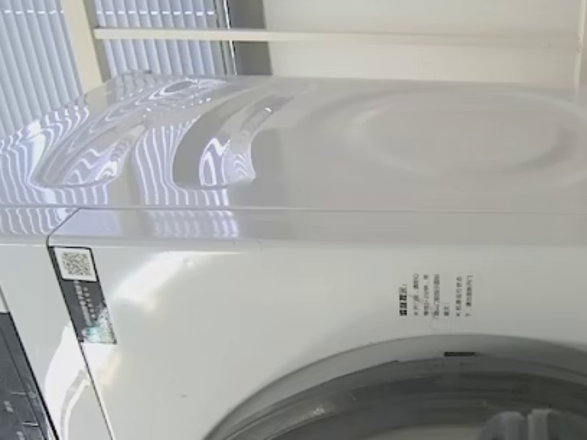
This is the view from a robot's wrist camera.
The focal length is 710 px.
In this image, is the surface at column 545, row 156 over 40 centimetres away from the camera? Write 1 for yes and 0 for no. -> 1
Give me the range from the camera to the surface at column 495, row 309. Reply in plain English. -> The surface at column 495, row 309 has a depth from the camera of 40.9 centimetres.
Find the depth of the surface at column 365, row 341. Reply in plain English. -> The surface at column 365, row 341 appears at a camera distance of 43.5 centimetres.
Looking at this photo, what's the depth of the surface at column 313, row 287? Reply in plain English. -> In this image, the depth of the surface at column 313, row 287 is roughly 42.2 centimetres.
